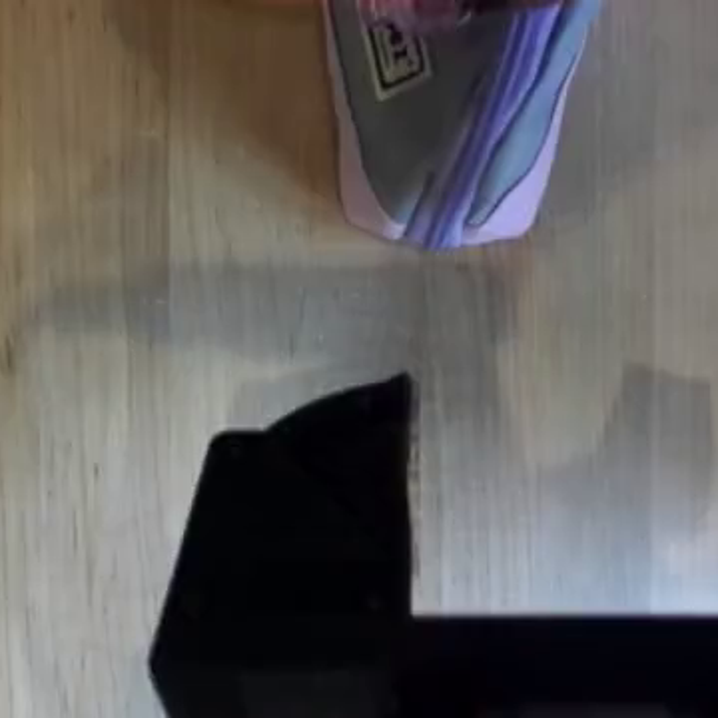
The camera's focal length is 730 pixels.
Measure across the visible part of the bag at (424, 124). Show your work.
Physical span ≈ 7.3 cm
Endpoints: (340, 124), (559, 124)
Apparent span = 559 − 340 = 219 px
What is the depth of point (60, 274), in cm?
26.3
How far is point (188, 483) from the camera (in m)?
0.267
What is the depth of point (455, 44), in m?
0.204
